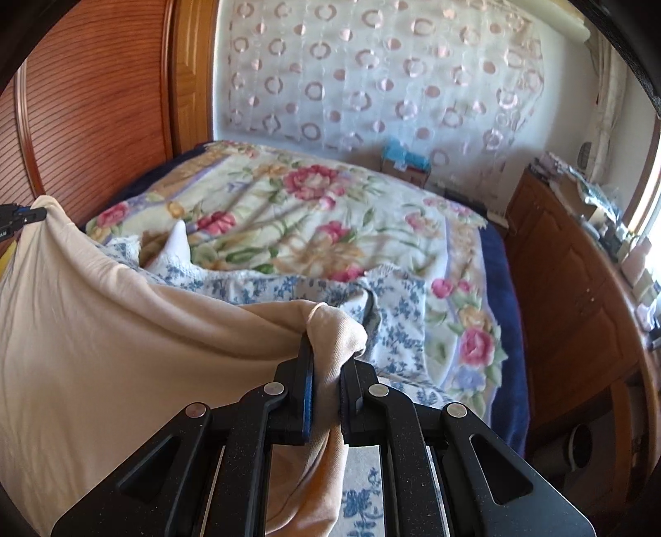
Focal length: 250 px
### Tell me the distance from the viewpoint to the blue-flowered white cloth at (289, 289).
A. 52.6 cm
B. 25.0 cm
A. 52.6 cm

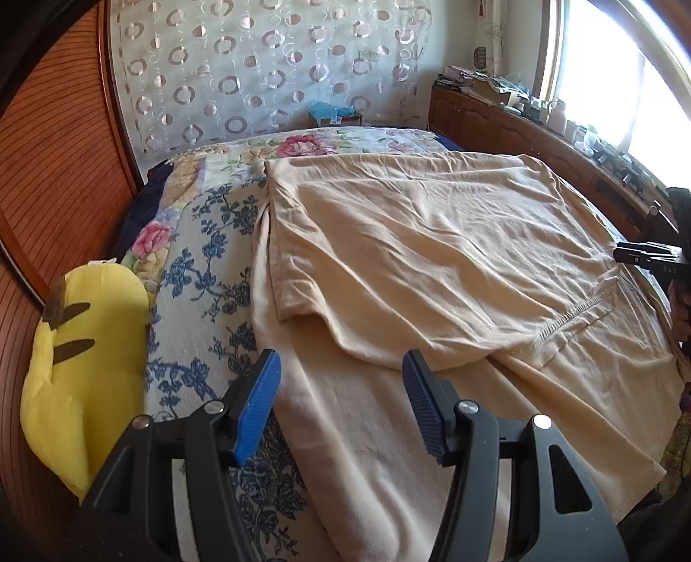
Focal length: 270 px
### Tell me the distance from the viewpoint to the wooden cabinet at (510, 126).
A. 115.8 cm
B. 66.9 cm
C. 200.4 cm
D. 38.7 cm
A. 115.8 cm

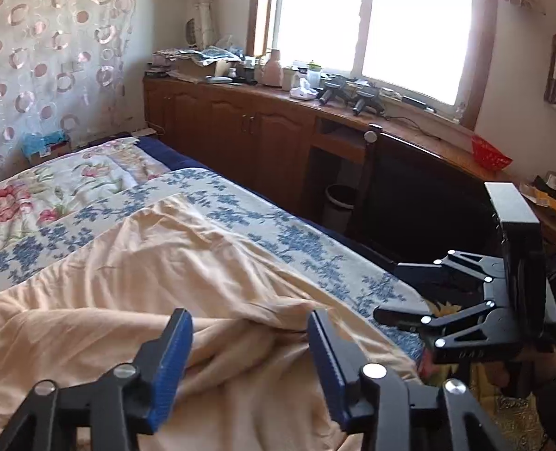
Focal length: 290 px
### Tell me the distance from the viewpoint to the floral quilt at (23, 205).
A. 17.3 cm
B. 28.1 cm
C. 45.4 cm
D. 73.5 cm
D. 73.5 cm

